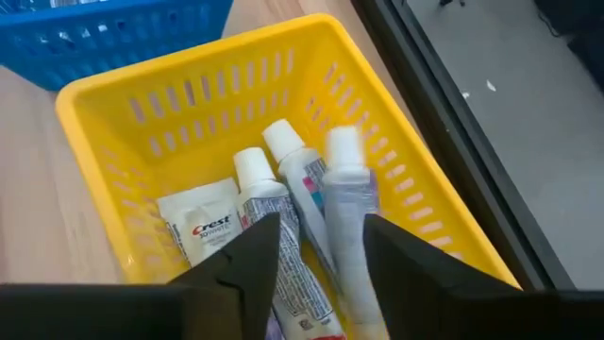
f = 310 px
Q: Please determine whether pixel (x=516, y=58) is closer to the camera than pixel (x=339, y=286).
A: no
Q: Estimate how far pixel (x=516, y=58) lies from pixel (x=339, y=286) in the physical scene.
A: approximately 179.3 centimeters
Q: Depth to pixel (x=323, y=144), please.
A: approximately 16.2 centimeters
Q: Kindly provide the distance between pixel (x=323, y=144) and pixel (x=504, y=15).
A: approximately 190.8 centimeters
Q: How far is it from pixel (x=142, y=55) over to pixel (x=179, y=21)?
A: approximately 3.0 centimeters
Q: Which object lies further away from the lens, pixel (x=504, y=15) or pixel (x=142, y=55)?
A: pixel (x=504, y=15)
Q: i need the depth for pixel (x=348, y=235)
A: approximately 13.4 centimeters
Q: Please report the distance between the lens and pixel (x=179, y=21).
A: approximately 13.8 centimeters
